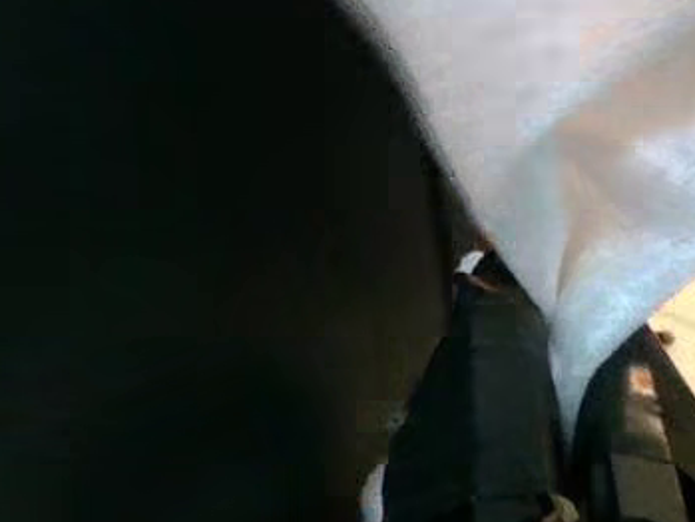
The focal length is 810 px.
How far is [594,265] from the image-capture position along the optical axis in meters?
0.077

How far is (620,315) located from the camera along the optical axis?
7.6 cm

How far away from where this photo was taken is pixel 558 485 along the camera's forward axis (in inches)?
2.68

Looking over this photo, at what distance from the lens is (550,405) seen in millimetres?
73

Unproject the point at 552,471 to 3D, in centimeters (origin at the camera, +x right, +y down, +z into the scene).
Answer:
(1.7, 1.8, 6.9)

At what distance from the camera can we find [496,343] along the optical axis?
7.5 cm

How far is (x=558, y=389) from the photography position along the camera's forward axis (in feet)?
0.246

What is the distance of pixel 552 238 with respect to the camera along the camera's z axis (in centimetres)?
7.9

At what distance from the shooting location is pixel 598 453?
0.223ft

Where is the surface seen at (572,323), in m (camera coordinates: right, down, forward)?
(0.022, 0.006, 0.076)

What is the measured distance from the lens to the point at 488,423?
0.233 ft

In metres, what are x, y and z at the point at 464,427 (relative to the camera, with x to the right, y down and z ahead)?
(0.010, 0.014, 0.071)
